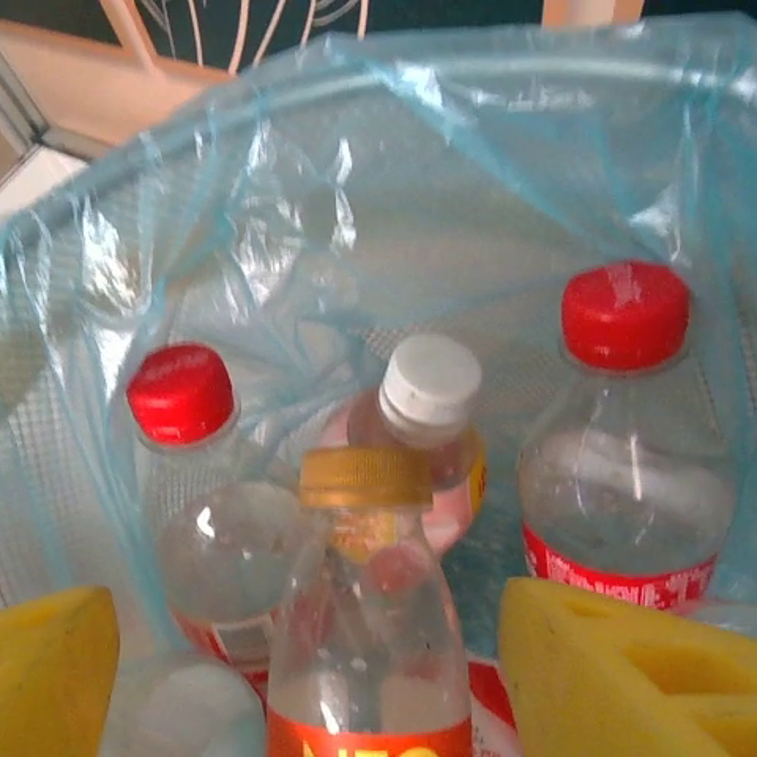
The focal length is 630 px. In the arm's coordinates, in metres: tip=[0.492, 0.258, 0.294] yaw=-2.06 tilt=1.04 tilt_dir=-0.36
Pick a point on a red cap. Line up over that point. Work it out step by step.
Red cap: at (623, 308)
Spot straight below the gripper: (369, 680)
Offset right in the picture ≈ 0.075 m
Offset up in the picture ≈ 0.077 m
Picture right, in the arm's axes = (cos(yaw), sin(yaw)) = (cos(-2.06), sin(-2.06)) = (-0.470, -0.883)
Picture up, in the arm's axes = (-sin(yaw), cos(yaw)) = (0.883, -0.470)
Move = offset right × picture right + offset up × picture up = 0.075 × (-0.470, -0.883) + 0.077 × (0.883, -0.470) = (0.033, -0.102) m
Target = tip + move = (0.492, 0.258) + (0.033, -0.102) = (0.525, 0.156) m
Length of the move = √(0.033² + (-0.102)²) = 0.107 m
Already lined up (within 0.02 m)? 0.107 ≥ 0.02, so no
